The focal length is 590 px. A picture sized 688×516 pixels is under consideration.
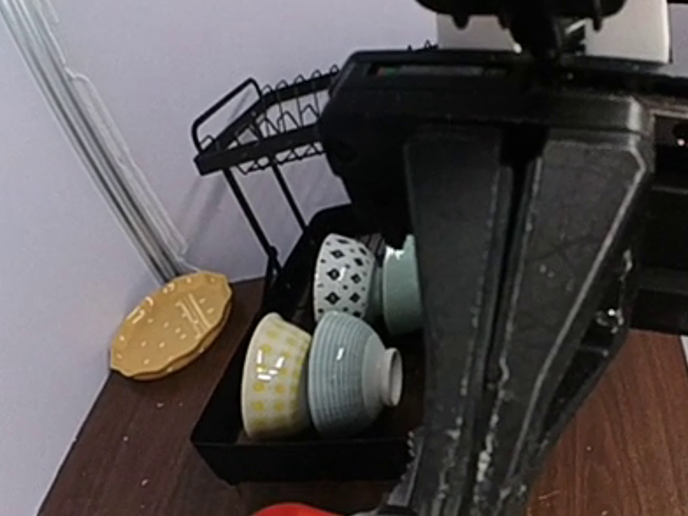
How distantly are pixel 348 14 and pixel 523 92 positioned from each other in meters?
0.573

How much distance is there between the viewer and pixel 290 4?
0.636m

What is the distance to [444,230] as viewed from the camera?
0.103 m

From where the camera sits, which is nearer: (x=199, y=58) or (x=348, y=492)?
(x=348, y=492)

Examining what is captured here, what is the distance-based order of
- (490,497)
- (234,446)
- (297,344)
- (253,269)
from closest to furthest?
(490,497) < (234,446) < (297,344) < (253,269)

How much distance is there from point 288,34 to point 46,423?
0.549m

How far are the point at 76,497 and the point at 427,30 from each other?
2.146 feet

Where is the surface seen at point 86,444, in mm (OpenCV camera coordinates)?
(-325, 222, 665)

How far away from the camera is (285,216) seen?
31.44 inches

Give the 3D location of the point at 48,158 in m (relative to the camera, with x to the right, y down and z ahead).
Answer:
(-0.409, -0.138, 0.743)

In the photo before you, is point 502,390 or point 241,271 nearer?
point 502,390

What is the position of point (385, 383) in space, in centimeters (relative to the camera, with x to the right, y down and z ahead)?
(3.3, 10.1, 46.9)

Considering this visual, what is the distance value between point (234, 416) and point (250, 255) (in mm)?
383

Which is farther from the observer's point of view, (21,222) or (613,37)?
(21,222)

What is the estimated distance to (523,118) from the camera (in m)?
0.104

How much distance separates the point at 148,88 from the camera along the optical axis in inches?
29.39

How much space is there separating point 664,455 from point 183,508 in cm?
43.6

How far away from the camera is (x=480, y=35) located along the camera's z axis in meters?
0.121

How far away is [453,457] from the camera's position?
91 millimetres

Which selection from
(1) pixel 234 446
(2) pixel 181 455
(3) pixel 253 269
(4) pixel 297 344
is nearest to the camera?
(1) pixel 234 446

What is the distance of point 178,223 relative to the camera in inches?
34.51

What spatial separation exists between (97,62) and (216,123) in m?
0.232

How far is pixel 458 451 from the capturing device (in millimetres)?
91
